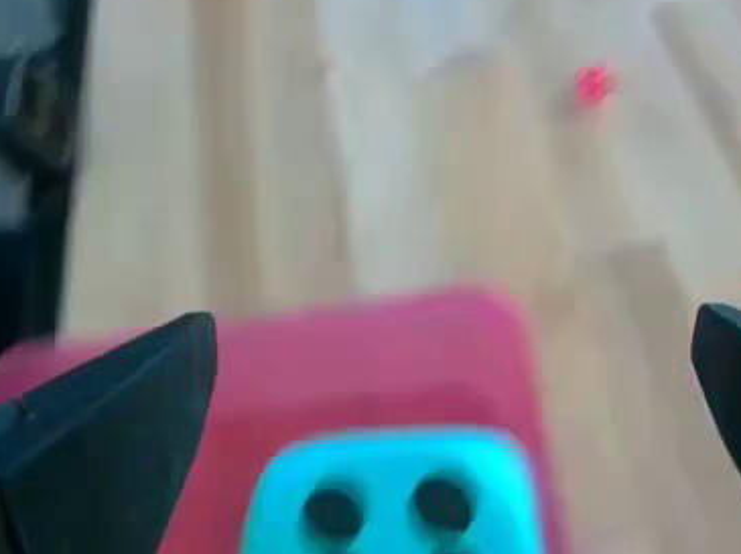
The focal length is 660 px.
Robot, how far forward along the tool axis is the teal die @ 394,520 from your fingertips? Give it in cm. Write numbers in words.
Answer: Four centimetres.
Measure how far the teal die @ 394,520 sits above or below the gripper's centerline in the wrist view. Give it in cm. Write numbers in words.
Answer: Down: seven centimetres.
